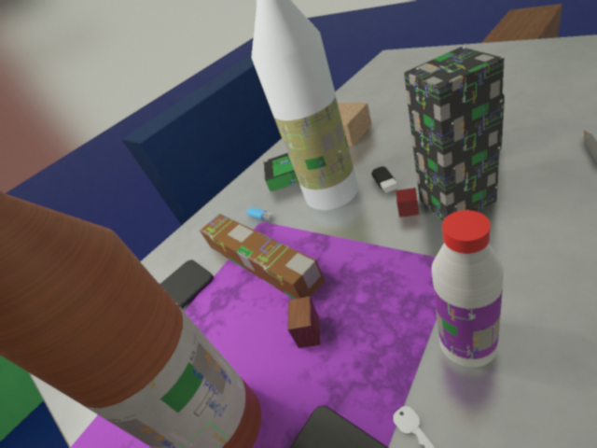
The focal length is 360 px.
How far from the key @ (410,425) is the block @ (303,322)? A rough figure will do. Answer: 0.13 metres
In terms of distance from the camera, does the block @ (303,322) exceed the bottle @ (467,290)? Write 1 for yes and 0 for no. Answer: 1
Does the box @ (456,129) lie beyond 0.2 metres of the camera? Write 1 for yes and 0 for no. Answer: 1
